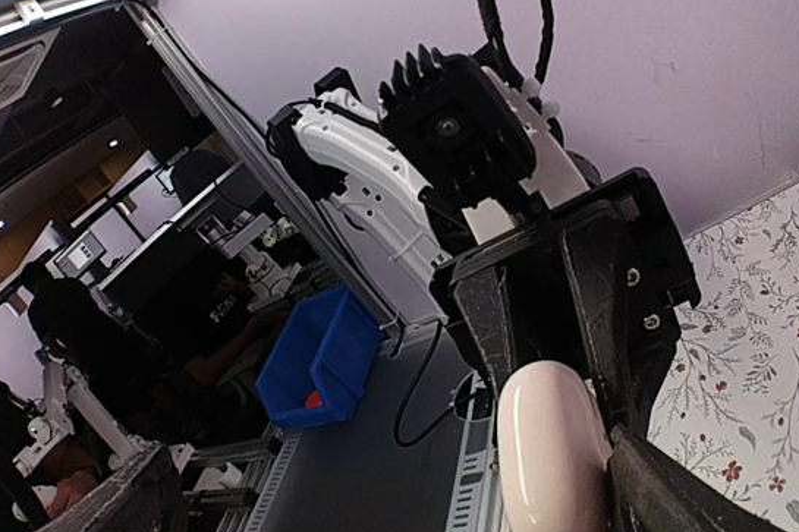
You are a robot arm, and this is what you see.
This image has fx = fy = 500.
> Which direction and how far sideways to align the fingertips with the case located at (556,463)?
1.4 in right
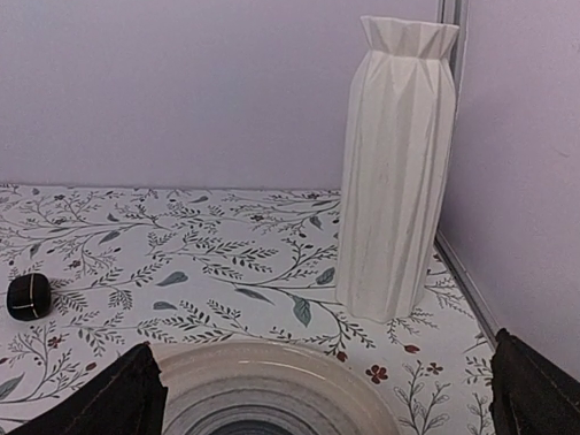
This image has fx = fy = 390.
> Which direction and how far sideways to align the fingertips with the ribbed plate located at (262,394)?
1.6 in left
